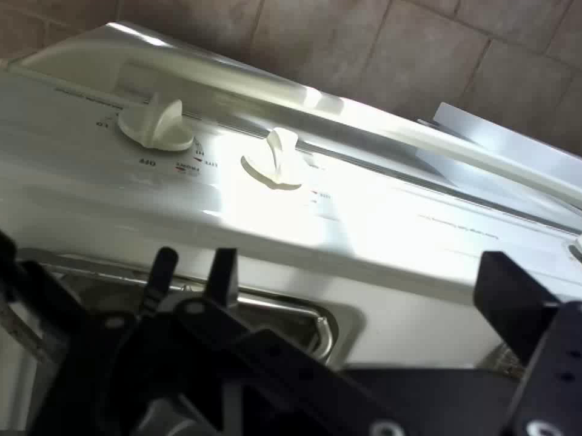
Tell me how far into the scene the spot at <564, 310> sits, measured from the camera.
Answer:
The depth at the spot at <564, 310> is 12.1 cm.
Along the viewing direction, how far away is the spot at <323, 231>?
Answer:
From the viewpoint of this photo, the spot at <323, 231> is 30.6 cm away.
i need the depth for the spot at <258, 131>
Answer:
The spot at <258, 131> appears at a camera distance of 40.2 cm.
